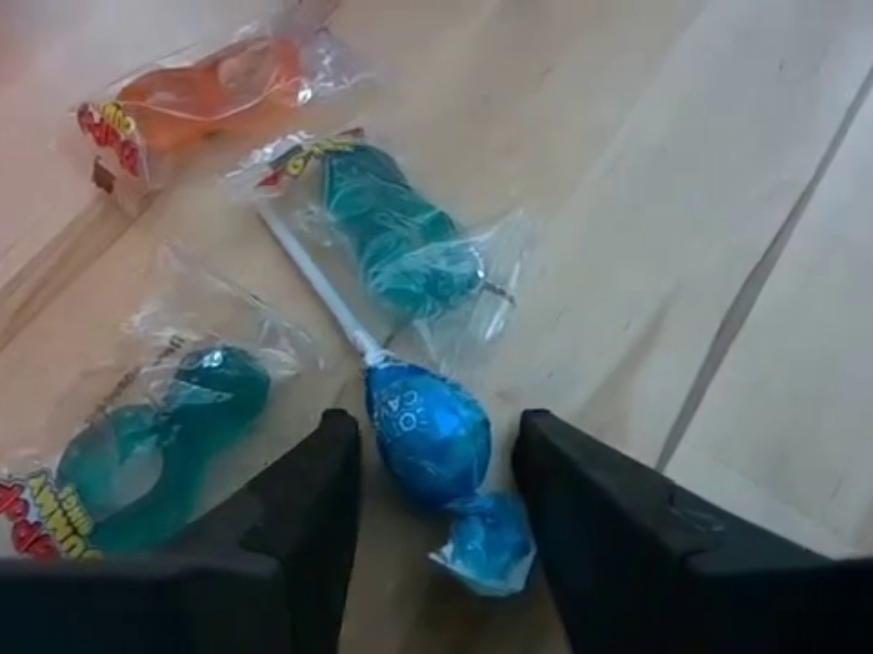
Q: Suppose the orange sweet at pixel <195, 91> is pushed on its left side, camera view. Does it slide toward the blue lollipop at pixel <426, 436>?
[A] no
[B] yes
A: [B] yes
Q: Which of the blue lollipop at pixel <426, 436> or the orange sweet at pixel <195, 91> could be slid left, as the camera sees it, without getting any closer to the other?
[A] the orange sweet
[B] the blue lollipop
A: [A] the orange sweet
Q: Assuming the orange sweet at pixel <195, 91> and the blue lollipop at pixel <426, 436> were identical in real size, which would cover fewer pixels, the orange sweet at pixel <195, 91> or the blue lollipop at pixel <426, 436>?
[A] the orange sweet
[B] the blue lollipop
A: [A] the orange sweet
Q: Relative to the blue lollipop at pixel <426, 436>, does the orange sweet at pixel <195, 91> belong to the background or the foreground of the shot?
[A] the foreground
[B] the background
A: [B] the background
